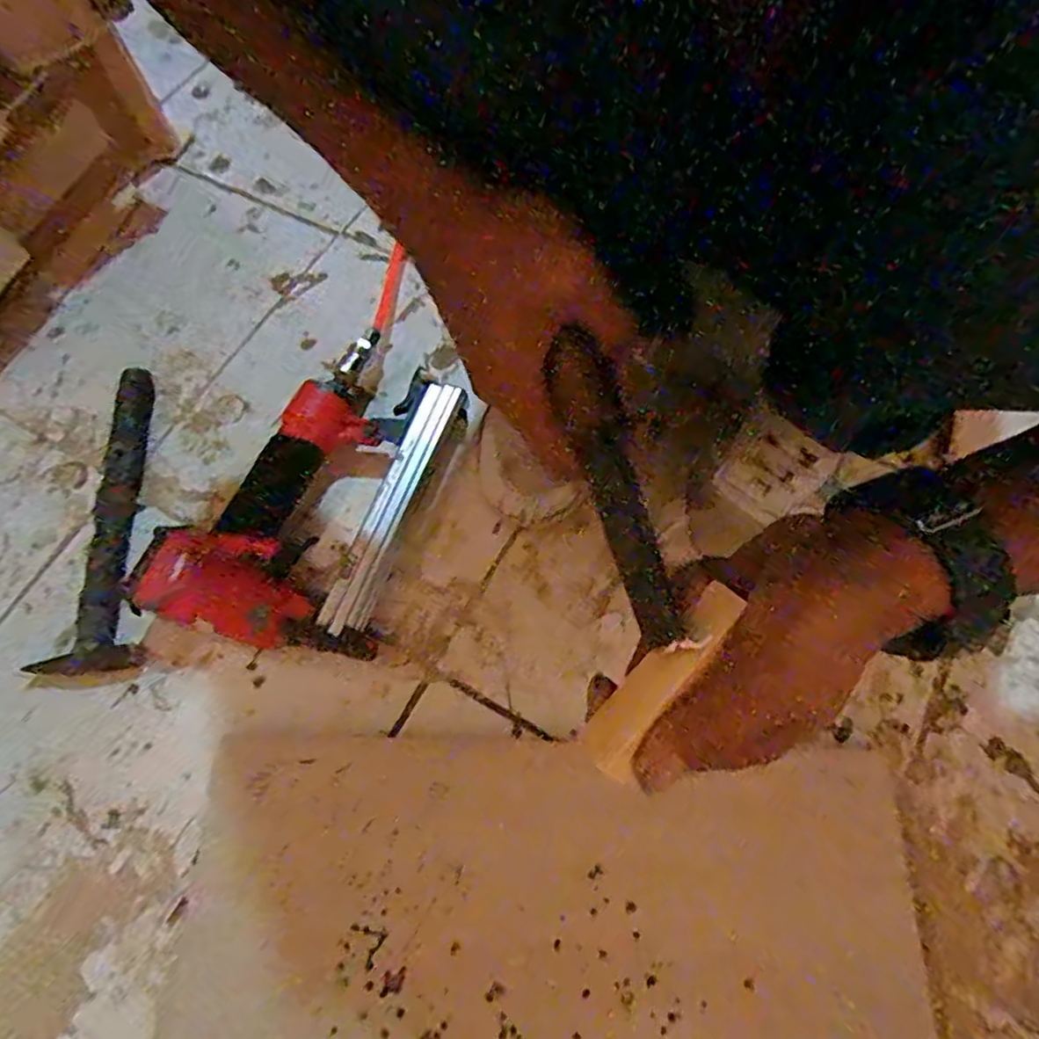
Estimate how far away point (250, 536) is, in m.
0.461
